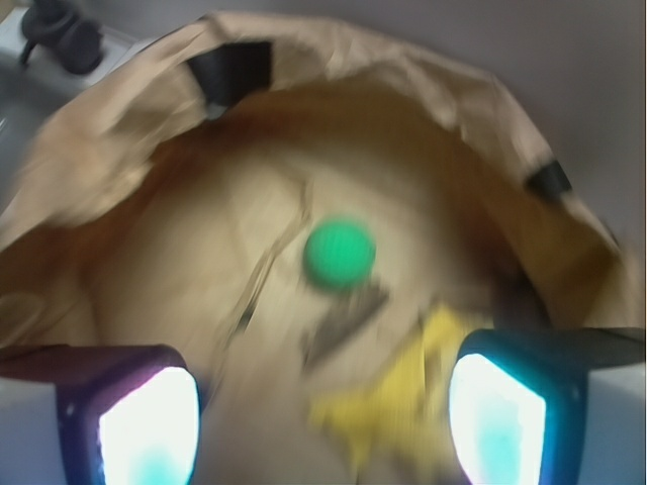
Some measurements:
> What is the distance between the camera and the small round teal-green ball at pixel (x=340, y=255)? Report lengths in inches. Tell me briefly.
The depth is 7.4 inches.
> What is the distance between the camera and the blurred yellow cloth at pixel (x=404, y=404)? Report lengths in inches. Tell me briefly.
The depth is 7.2 inches.
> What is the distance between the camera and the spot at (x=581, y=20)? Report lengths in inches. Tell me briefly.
The depth is 4.4 inches.
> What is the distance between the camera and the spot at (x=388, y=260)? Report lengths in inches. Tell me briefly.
The depth is 8.5 inches.
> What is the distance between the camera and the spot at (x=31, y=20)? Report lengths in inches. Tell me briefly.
The depth is 8.9 inches.
